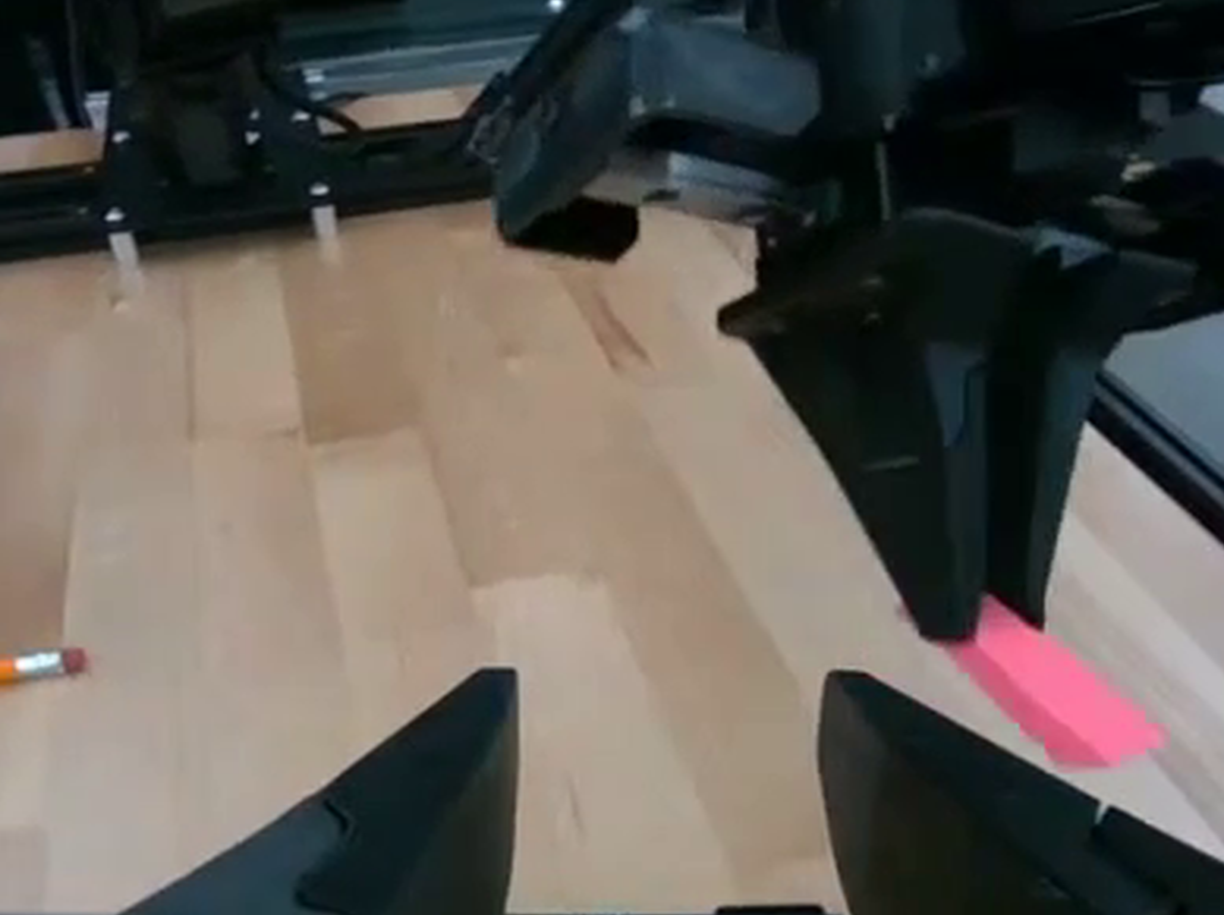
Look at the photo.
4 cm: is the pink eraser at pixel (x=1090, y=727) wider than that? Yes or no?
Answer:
No.
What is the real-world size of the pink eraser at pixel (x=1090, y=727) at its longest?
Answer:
Looks like 3.4 cm.
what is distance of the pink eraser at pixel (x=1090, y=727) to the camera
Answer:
Maybe 18.1 cm.
